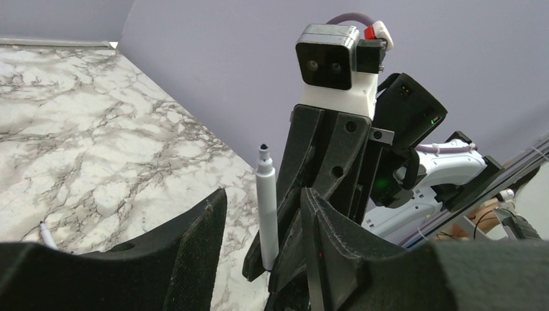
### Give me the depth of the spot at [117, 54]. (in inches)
31.0 in

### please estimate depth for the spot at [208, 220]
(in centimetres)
10.3 cm

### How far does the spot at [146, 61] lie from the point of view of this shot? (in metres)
0.839 m

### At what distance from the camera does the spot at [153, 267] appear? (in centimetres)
5.7 cm

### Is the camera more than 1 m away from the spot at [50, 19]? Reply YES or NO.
NO

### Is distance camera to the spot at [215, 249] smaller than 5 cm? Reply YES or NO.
NO

